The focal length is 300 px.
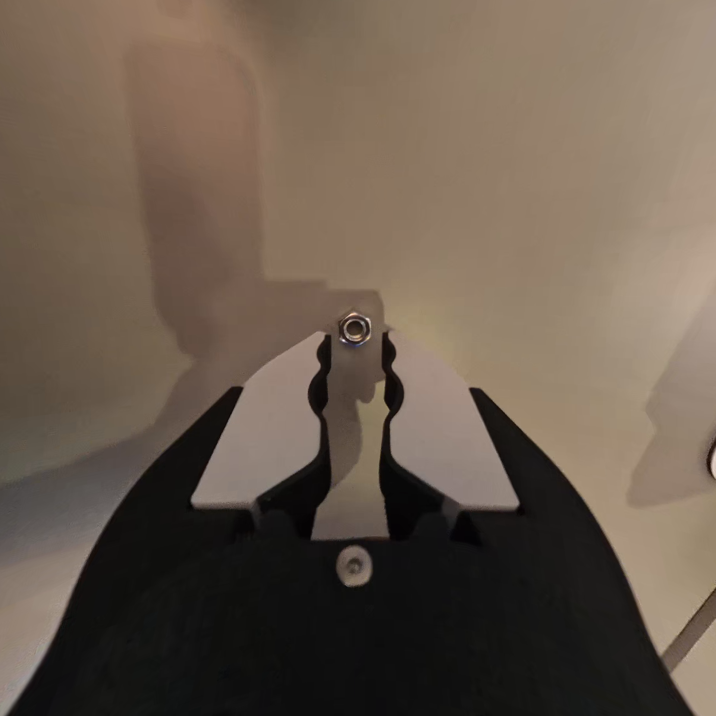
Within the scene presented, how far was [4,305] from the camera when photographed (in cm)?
14.2

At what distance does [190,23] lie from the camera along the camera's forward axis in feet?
0.387

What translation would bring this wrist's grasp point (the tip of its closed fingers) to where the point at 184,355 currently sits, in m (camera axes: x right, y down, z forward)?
(-0.090, 0.008, 0.013)

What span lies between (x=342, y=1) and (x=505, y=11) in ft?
0.224

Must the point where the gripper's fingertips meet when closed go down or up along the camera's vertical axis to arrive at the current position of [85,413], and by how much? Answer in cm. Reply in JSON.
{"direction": "down", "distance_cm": 3.9}

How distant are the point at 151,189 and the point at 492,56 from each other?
0.160 meters

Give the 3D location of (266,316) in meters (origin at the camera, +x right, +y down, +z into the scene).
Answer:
(-0.047, -0.022, 0.155)

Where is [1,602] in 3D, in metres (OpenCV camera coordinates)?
(-0.229, 0.157, 0.193)

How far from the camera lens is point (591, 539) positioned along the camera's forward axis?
0.057m

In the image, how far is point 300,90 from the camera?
0.128m

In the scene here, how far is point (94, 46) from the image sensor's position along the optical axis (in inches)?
4.62

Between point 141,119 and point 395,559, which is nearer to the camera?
point 395,559

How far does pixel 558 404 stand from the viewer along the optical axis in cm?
18.6

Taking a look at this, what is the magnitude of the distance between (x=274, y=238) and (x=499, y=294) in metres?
0.120

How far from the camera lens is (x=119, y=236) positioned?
0.452 feet

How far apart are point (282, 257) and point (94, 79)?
3.80 inches

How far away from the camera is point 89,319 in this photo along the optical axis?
0.483 feet

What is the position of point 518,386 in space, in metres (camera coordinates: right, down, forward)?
(0.096, 0.017, 0.180)

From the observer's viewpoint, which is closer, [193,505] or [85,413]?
[193,505]

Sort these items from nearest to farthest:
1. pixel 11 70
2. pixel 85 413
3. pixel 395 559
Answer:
1. pixel 395 559
2. pixel 11 70
3. pixel 85 413

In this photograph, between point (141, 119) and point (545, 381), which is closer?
point (141, 119)

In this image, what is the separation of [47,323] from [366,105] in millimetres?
181

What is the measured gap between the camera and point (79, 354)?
152mm

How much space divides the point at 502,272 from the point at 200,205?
5.96 inches

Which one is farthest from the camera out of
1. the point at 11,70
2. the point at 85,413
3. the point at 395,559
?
the point at 85,413

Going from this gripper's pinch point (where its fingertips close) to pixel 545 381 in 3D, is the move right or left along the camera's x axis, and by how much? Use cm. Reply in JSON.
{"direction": "right", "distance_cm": 11.3}

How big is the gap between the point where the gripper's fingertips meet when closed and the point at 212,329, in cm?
7.5
